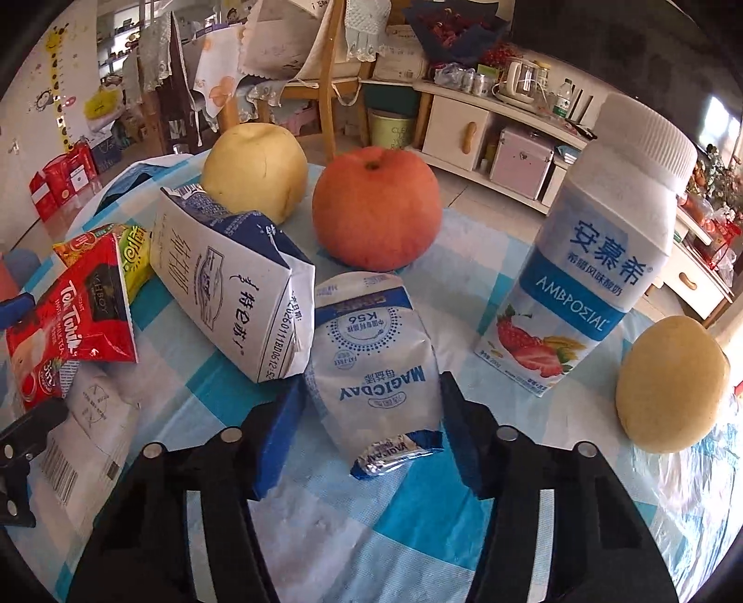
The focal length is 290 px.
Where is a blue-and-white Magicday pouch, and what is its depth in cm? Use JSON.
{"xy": [375, 366], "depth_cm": 11.1}
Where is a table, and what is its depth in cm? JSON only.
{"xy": [418, 532], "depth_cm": 8.7}
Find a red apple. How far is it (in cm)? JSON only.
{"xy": [375, 209], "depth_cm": 13.3}
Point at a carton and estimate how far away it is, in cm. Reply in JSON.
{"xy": [231, 286], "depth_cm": 10.6}
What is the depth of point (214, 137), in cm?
106.6
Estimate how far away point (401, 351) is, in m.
0.114
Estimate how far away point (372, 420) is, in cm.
9.9
